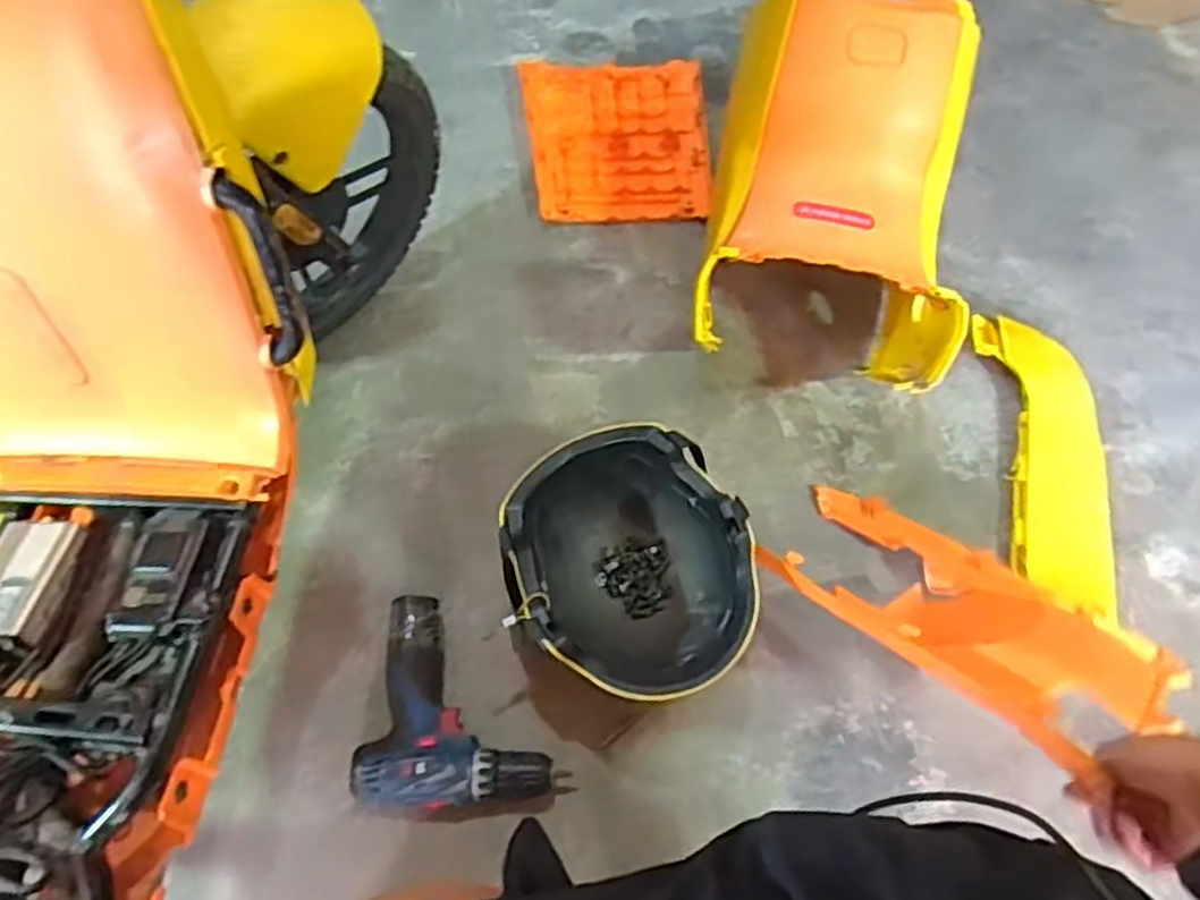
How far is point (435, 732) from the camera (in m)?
0.794
